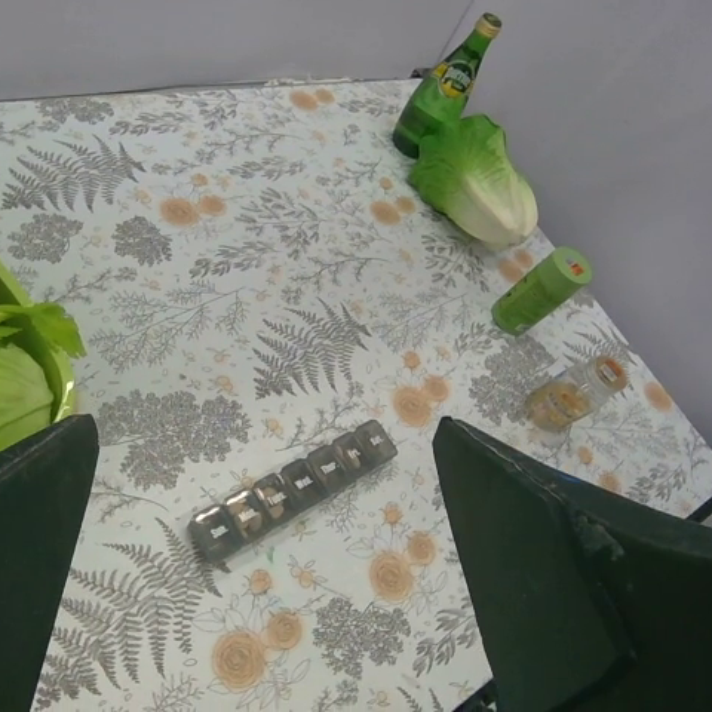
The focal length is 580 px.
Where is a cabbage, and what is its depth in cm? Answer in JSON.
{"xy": [463, 174], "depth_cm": 69.3}
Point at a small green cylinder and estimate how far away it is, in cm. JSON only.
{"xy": [565, 270], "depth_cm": 60.3}
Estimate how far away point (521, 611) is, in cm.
10.0
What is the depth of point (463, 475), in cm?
13.0
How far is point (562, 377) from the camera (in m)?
0.601
